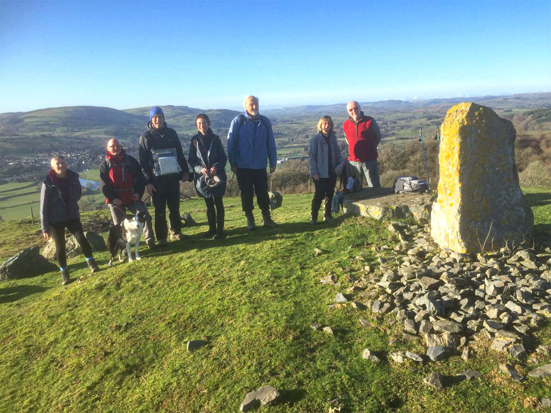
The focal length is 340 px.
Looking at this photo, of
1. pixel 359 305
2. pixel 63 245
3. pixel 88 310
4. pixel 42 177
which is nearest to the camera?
pixel 359 305

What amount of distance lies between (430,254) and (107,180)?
6866 millimetres

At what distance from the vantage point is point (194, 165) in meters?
7.98

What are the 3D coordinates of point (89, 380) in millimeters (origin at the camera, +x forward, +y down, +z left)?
(4133, 2126, 2270)

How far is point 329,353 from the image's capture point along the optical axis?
398cm

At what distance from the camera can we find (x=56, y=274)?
26.7 ft

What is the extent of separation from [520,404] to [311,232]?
17.5 feet

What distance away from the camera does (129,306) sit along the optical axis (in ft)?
18.8

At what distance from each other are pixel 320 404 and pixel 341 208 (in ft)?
20.9

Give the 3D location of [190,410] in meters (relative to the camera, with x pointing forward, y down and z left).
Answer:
(3.47, 2.09, 0.87)

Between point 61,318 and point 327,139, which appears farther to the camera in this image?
point 327,139

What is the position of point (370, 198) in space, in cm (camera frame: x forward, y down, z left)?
(876, -20, -247)

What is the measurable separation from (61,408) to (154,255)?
422 cm

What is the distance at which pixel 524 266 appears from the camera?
5215mm

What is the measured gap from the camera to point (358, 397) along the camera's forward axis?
3.31 meters

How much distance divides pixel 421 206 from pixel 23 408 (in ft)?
25.5

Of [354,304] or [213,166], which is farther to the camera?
[213,166]

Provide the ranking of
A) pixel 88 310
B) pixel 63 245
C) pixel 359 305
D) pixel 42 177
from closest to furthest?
pixel 359 305
pixel 88 310
pixel 63 245
pixel 42 177

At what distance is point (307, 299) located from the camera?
208 inches

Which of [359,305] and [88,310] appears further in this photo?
[88,310]

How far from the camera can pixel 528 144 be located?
36.8 metres

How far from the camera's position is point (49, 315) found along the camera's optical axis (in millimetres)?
5828

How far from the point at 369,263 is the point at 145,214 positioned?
17.1 feet
